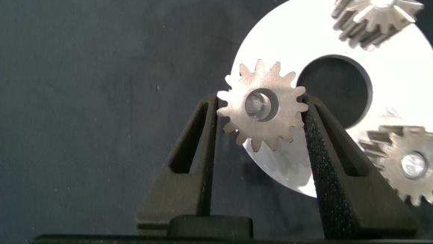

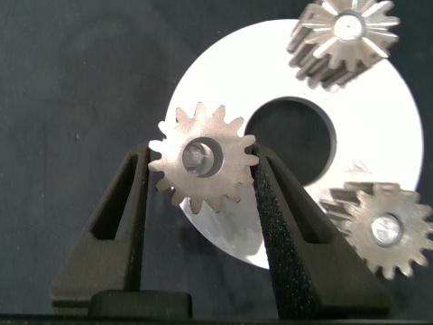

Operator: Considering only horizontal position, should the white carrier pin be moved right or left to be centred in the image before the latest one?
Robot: Left.
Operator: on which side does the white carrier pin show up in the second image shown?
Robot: Right.
